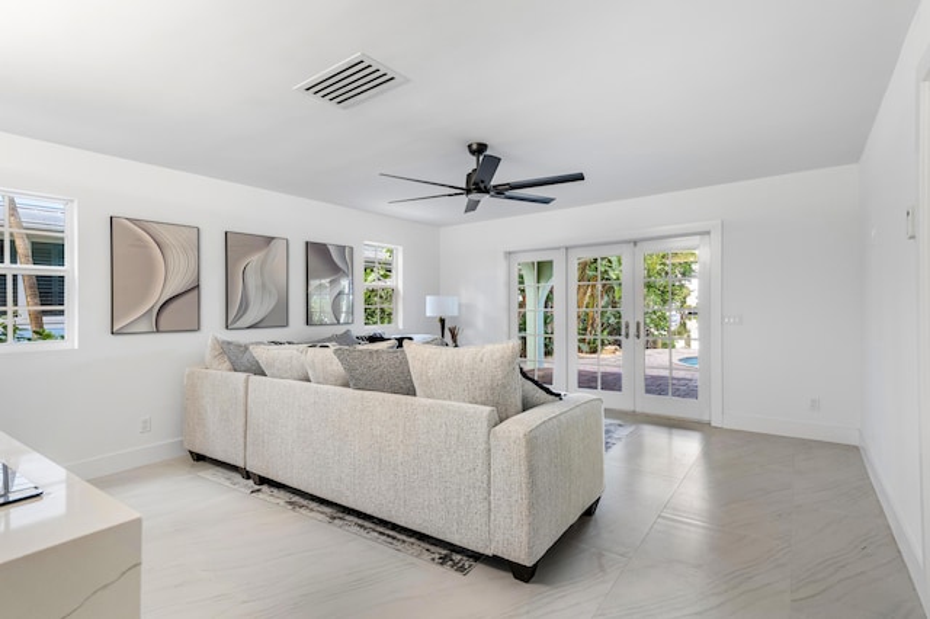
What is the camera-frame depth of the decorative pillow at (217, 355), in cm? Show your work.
Opposite edges: (215, 335), (215, 369)
Actual size across the line of sight: about 27.1 cm
Apparent size = 369 - 335 = 34 px
Focal length: about 450 px
Depth = focal length * actual size / apparent size = 450 * 27.1 / 34 = 358.7 cm
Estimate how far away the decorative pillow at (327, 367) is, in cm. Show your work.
Opposite edges: (305, 367), (343, 368)
Actual size across the line of sight: about 23.1 cm
Apparent size = sqrt((343 - 305)^2 + (368 - 367)^2) = 38 px
Depth = focal length * actual size / apparent size = 450 * 23.1 / 38 = 273.6 cm
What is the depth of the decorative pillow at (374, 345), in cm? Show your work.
Opposite edges: (356, 347), (397, 343)
Actual size across the line of sight: about 25.2 cm
Apparent size = sqrt((397 - 356)^2 + (347 - 343)^2) = 41 px
Depth = focal length * actual size / apparent size = 450 * 25.2 / 41 = 276.6 cm
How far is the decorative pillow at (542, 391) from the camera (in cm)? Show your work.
Opposite edges: (522, 395), (563, 395)
Actual size across the line of sight: about 21.9 cm
Apparent size = 563 - 522 = 41 px
Depth = focal length * actual size / apparent size = 450 * 21.9 / 41 = 240.4 cm
